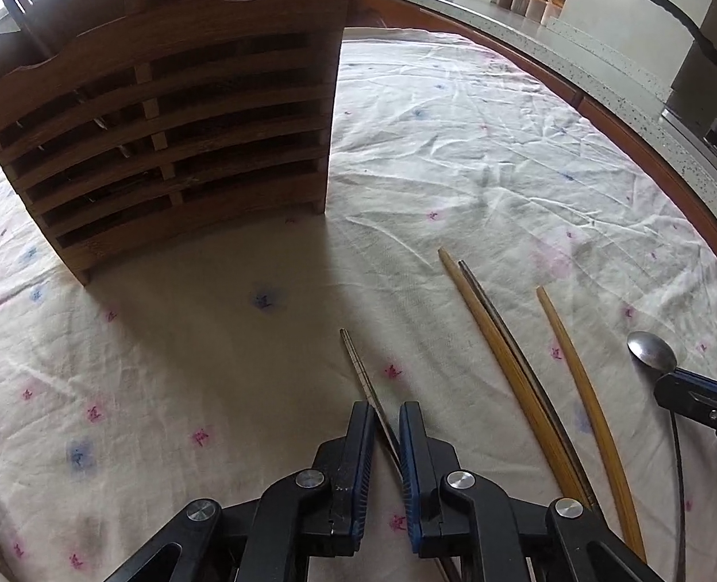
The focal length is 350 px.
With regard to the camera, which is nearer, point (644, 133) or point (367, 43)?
point (644, 133)

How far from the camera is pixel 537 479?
4.50 inches

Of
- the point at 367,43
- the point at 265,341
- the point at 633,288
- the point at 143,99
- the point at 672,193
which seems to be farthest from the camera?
the point at 367,43

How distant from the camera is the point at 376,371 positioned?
0.450 feet

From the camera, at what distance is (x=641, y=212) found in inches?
9.43

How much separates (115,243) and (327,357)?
11.9 centimetres

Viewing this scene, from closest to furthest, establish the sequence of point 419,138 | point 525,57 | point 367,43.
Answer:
point 419,138 → point 367,43 → point 525,57

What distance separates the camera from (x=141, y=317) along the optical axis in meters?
0.140

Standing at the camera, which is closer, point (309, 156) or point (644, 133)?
point (309, 156)

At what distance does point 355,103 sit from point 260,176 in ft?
0.514

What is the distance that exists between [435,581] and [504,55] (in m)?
0.665

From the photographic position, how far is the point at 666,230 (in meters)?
0.232

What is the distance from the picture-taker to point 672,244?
0.221m

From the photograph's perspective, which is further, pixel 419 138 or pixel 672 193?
pixel 672 193

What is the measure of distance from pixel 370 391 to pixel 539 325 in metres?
0.091

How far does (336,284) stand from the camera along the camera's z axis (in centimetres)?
15.9

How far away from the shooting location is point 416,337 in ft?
0.484

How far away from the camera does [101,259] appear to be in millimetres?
145

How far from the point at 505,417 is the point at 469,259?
8.3 centimetres

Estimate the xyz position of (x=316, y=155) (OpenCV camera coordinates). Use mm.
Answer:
(-20, -63, 156)

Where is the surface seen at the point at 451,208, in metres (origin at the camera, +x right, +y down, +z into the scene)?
(0.054, -0.049, 0.199)

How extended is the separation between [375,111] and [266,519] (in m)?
0.281

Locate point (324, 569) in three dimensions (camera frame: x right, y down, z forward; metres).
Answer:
(-0.013, 0.093, 0.092)
